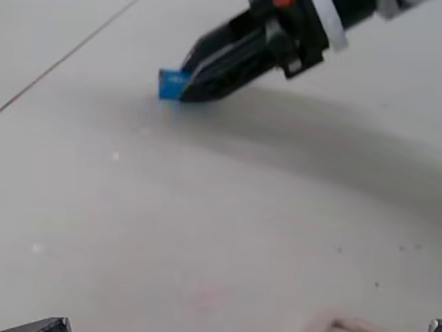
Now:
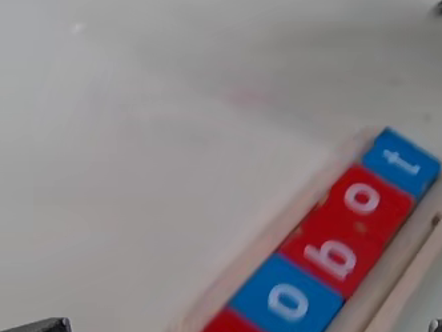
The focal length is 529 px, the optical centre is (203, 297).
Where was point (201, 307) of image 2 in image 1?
out of view
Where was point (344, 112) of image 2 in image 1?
[300, 290]
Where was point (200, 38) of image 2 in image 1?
[156, 237]
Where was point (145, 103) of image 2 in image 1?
[115, 319]
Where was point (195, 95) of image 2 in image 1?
[160, 300]
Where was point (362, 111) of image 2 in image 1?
[317, 285]
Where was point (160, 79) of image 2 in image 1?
[126, 289]
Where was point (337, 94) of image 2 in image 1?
[291, 271]
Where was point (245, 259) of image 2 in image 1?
out of view
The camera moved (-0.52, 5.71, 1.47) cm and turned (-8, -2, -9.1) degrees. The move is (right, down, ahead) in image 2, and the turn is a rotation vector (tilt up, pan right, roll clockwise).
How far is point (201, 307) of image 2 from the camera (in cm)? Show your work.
Same point in image 1: out of view, so can't triangulate
Depth by eye ≈ 18.3 cm
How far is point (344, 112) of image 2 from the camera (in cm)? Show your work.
Same point in image 1: (300, 290)
Lens distortion: small
Corrected for the turn = (300, 290) rotated by (8, 2, 9.1) degrees = (326, 233)
Parallax in y = 233 − 112 = 121 px
Pixels from centre = 233 − 297 = -64 px
Depth = (focal length × move down − pixels from centre × move ahead) ÷ parallax = (529 × 5.71 − (-64) × 1.47) ÷ 121 = (3020.59 − (-94.08)) ÷ 121 = 3114.67 ÷ 121 = 25.7 cm
